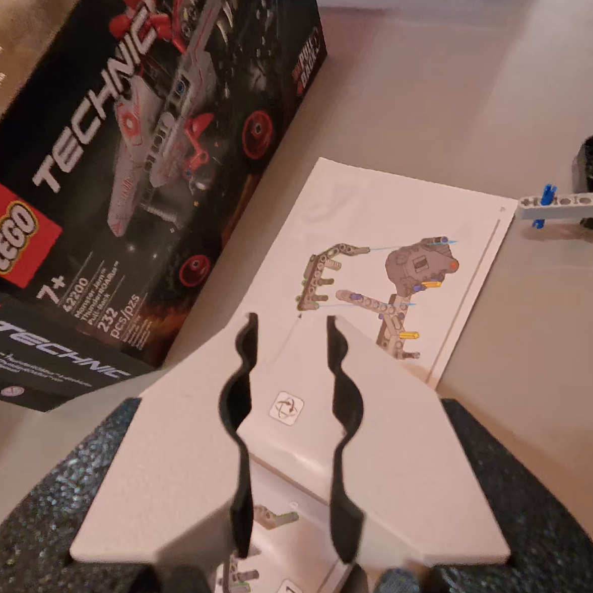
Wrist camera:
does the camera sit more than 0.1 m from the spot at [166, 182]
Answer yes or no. Yes
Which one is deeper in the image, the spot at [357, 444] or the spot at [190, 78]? The spot at [190, 78]
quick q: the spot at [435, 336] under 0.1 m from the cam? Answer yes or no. No
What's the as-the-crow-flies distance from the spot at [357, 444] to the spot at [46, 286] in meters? 0.16 m
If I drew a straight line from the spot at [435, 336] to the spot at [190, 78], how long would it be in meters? 0.18 m
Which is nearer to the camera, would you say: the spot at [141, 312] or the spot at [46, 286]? The spot at [46, 286]
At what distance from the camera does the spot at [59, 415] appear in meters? 0.26 m
